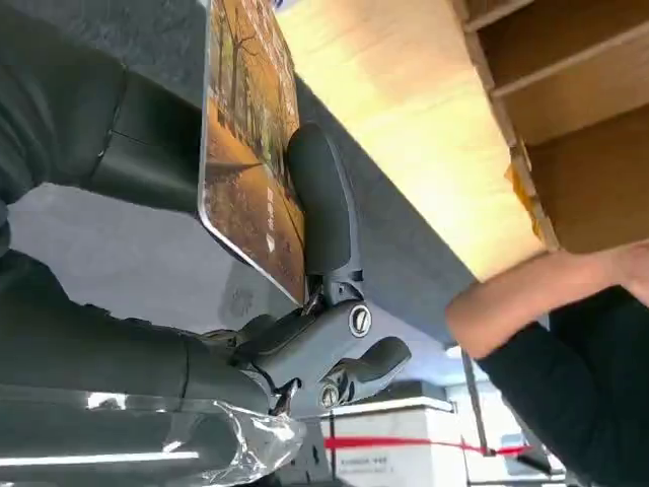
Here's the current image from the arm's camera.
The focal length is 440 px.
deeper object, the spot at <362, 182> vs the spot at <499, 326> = The spot at <362, 182>
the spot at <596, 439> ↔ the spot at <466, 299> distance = 31 centimetres
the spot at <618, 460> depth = 66 centimetres
